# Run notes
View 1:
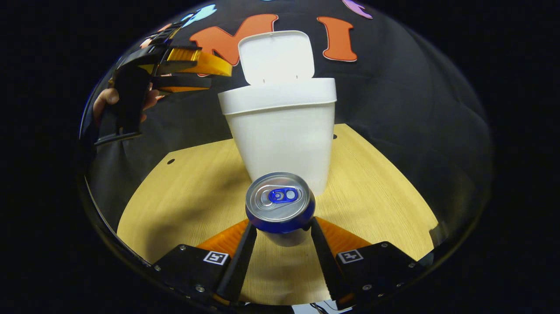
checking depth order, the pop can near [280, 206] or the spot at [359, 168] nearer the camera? Looks like the pop can near [280, 206].
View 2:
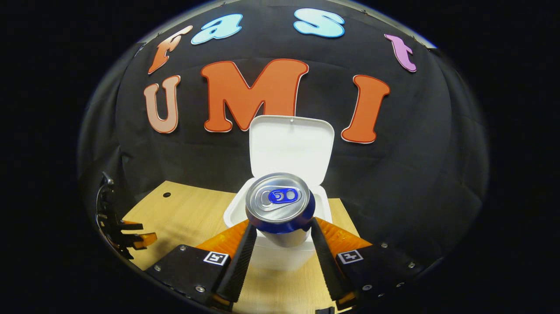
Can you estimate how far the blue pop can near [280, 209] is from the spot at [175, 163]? ~66.9cm
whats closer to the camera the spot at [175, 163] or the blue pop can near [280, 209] It's the blue pop can near [280, 209].
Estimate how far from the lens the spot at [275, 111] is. Estimated at 37.3cm.
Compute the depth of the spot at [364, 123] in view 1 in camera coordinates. Depth: 44.6cm.
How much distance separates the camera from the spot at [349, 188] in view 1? It's 27.4cm away.
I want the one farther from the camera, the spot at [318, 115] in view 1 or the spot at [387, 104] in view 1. The spot at [387, 104] in view 1, I'd say.
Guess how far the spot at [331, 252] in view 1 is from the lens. It's roughly 7.6cm from the lens.
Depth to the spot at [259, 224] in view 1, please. Close to 10.4cm.
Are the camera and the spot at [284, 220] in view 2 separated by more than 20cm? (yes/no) No.
